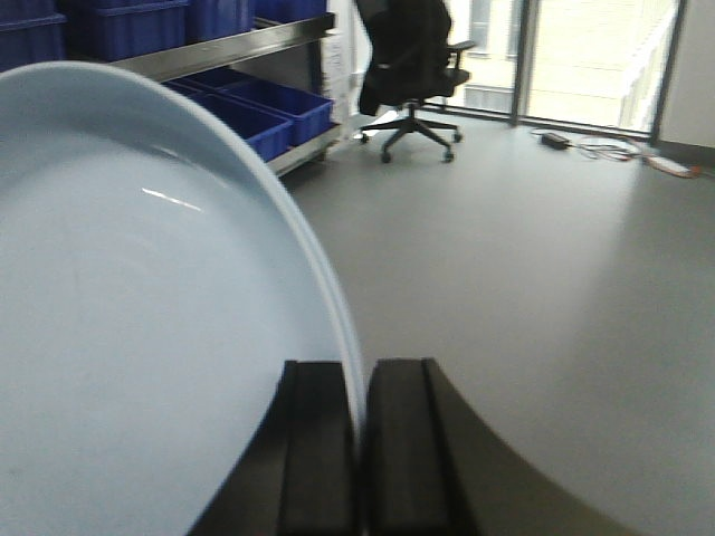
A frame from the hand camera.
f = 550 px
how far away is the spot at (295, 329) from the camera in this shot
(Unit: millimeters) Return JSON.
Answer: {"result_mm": 150}
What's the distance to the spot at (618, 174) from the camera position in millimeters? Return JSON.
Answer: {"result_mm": 3004}
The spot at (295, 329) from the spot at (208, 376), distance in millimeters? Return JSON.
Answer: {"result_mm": 27}
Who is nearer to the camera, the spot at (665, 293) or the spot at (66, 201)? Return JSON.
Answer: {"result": "spot at (66, 201)"}
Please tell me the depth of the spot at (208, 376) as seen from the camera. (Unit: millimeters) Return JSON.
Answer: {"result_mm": 151}
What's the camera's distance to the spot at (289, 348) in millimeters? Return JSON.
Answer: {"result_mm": 150}
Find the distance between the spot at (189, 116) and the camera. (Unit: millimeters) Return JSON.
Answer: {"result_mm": 147}
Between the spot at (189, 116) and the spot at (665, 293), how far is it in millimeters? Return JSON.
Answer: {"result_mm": 2162}
